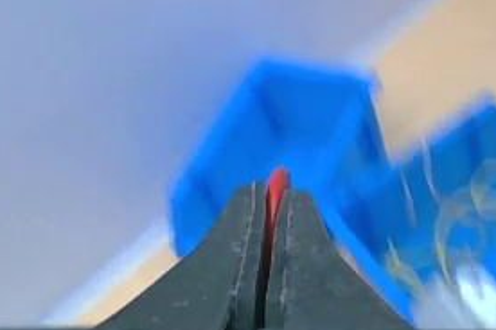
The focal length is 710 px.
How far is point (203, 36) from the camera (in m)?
0.750
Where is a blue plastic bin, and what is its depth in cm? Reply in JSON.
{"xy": [301, 117], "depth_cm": 83.7}
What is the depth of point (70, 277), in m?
0.762
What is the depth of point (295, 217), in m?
0.120
